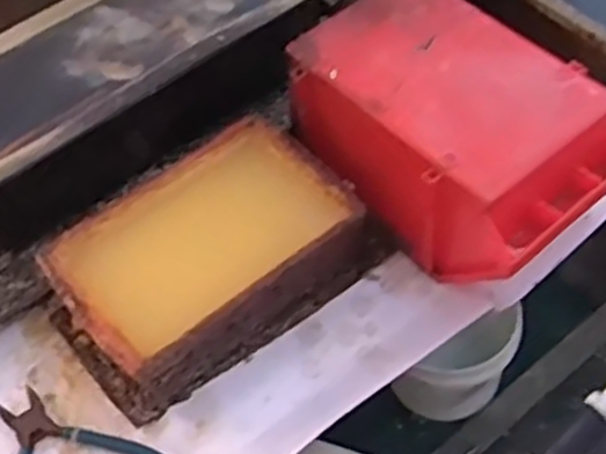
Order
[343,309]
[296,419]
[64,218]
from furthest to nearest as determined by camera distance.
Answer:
[64,218], [343,309], [296,419]

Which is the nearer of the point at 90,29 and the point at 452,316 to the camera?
the point at 452,316

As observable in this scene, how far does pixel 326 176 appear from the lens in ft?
2.055

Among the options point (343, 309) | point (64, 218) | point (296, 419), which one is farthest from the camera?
point (64, 218)

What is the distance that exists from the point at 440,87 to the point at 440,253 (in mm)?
118

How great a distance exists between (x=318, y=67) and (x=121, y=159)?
188 millimetres

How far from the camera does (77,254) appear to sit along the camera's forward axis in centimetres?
60.5

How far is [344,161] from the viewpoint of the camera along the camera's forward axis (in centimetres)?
65.6

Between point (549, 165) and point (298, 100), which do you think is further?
point (298, 100)

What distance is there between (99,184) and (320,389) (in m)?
0.253

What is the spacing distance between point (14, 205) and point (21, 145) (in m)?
0.051

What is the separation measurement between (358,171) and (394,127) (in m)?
0.078

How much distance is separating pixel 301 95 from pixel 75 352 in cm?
25.0

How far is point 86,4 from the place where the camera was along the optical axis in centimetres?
72.9

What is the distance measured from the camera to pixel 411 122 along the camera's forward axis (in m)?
0.578

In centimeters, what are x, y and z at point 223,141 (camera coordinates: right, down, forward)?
(-6.1, -6.5, 66.3)

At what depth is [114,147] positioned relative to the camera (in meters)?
0.698

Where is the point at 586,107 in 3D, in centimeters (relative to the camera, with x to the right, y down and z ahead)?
(19.4, -8.2, 58.2)

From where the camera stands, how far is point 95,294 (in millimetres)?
581

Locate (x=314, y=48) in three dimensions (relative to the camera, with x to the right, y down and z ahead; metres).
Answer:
(0.009, -0.130, 0.632)

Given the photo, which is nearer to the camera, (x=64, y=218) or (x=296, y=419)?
(x=296, y=419)

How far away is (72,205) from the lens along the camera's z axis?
0.695 metres

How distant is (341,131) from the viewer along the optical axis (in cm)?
63.7
